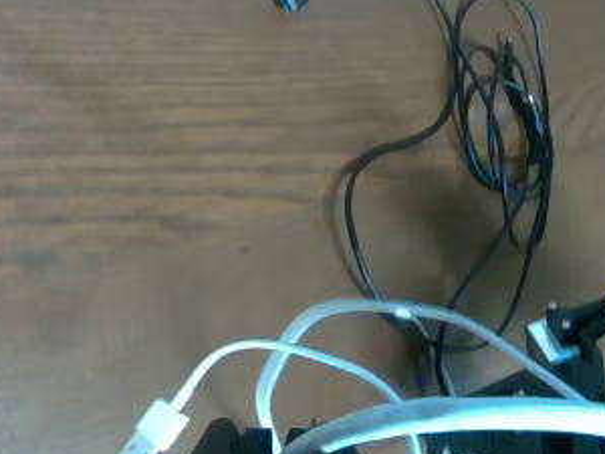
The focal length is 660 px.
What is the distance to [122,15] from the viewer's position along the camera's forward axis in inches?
14.72

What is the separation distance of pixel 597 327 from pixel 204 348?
0.247m

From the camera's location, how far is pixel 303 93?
1.479ft

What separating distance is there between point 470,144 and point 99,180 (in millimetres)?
329

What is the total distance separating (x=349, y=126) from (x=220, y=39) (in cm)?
11.3

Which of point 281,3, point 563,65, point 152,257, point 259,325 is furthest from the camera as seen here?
point 563,65

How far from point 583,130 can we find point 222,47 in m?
0.442

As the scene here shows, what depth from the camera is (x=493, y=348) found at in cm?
51.8

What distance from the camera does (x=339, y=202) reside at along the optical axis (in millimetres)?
449

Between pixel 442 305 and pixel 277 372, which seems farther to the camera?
pixel 442 305

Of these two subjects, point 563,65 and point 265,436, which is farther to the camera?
point 563,65

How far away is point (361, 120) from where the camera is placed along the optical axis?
1.583 ft

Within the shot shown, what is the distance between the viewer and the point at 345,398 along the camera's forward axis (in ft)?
1.361

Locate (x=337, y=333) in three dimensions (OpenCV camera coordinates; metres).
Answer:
(0.022, 0.069, 0.423)

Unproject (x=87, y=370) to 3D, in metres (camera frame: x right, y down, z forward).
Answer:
(-0.106, 0.070, 0.318)

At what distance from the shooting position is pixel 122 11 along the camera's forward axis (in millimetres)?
374

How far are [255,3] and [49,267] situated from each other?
23.1 centimetres

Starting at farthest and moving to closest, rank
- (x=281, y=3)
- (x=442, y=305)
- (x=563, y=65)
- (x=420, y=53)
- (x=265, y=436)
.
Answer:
(x=563, y=65) → (x=420, y=53) → (x=442, y=305) → (x=281, y=3) → (x=265, y=436)

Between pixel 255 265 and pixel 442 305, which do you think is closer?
pixel 255 265

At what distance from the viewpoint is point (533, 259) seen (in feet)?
1.912

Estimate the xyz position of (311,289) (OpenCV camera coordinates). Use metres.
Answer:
(0.005, 0.040, 0.416)

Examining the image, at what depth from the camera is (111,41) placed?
1.201 feet

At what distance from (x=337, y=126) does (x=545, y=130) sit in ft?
0.861
